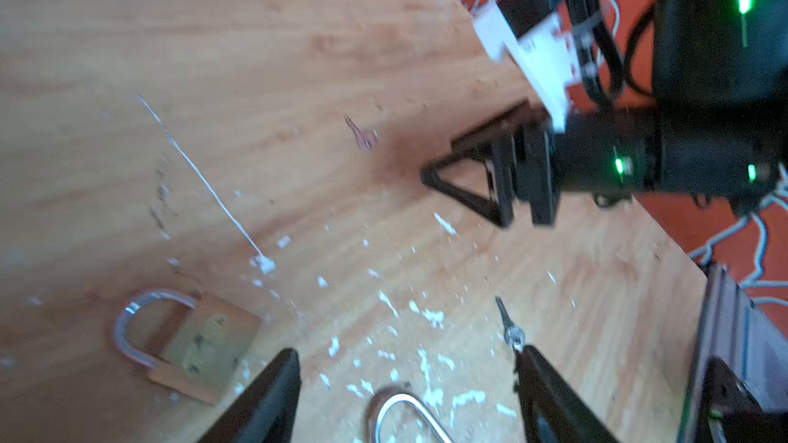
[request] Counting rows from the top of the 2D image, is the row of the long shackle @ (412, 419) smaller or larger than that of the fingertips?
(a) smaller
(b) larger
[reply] b
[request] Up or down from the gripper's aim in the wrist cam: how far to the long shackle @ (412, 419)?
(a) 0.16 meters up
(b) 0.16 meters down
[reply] b
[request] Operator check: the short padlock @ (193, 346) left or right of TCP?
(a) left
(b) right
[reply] a
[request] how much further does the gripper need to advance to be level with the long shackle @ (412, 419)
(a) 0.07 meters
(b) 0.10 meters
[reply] a
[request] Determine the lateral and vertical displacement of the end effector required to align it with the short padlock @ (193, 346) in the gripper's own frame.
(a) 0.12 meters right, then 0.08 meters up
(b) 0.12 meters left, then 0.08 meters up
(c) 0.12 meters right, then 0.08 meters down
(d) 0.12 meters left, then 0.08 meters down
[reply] d
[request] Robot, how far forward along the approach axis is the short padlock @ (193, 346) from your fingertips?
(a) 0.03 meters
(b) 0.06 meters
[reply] b
